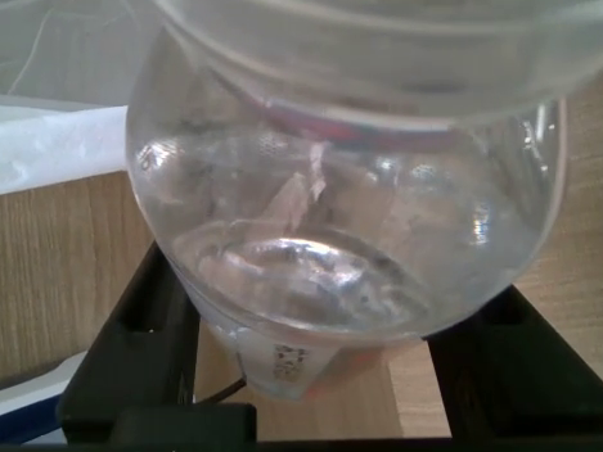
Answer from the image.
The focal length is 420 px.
Any idea how far the spot at 99,89 is from the printed strip at 287,366? Tell me briefly. -> It's about 0.223 m.
Which of these two is further from the camera: the spot at 574,378, the printed strip at 287,366? Tell me briefly. -> The printed strip at 287,366 is further away.
Quick check: how far is the spot at 538,272 from the spot at 121,39? Tell me briefly. -> It comes to 0.354 m.
